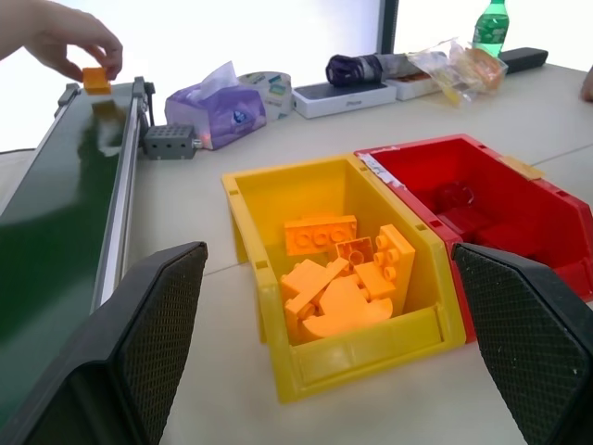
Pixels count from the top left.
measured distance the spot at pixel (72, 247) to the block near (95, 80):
37.5cm
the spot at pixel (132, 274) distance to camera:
7.6cm
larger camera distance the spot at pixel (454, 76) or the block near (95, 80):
the spot at pixel (454, 76)
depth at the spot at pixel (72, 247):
24.2cm
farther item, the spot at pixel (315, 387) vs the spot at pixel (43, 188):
the spot at pixel (43, 188)
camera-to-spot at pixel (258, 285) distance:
20.5cm
